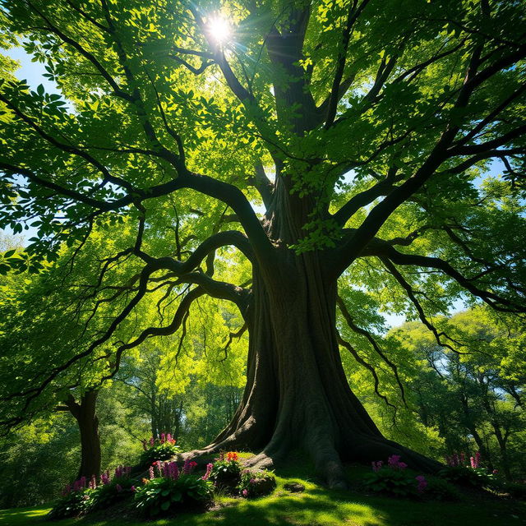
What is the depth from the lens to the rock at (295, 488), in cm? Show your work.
Opposite edges: (283, 487), (305, 487)
Real size across the line of sight ≈ 27.9 cm
Size in the image = 305 − 283 = 22 px
Focal length ≈ 290 px
Depth = focal length × real size / size in the image = 290 × 27.9 / 22 = 367.8 cm
